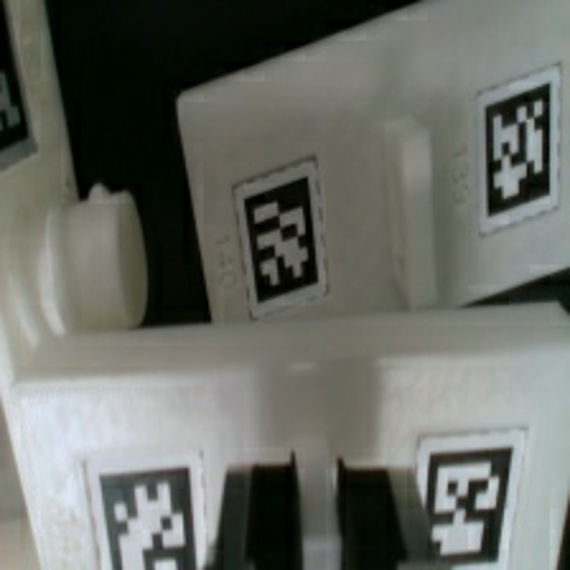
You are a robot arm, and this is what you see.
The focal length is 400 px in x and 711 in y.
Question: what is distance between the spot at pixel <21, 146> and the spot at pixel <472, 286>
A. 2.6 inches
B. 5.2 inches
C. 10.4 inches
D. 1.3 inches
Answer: B

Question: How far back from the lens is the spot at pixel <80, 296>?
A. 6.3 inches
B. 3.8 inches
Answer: B

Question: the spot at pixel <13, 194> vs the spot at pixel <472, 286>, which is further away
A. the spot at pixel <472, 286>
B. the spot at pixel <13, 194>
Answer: A

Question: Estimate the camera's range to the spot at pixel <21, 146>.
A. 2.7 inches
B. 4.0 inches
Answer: B

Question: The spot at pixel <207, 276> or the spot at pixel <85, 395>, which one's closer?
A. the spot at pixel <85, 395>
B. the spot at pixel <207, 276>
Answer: A

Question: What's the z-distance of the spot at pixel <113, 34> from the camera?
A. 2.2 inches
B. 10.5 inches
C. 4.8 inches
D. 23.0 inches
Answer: C

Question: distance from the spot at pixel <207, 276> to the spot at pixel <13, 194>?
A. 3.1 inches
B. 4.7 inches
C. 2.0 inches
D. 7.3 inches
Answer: C

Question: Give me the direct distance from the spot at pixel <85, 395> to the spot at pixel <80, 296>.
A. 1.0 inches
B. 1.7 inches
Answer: A

